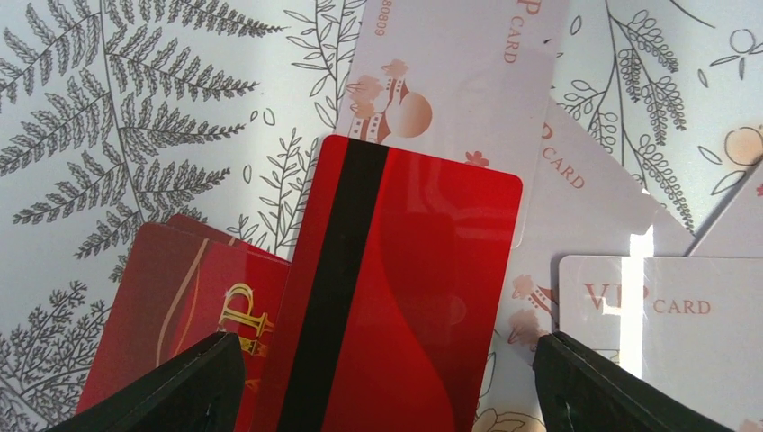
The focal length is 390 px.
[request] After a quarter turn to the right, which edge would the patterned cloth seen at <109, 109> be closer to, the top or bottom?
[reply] top
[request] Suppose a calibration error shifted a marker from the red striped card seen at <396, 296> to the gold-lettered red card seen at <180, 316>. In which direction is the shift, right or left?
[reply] left
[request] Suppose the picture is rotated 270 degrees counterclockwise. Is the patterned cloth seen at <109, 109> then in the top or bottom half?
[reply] top
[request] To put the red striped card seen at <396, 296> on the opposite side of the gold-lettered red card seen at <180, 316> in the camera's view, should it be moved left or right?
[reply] left
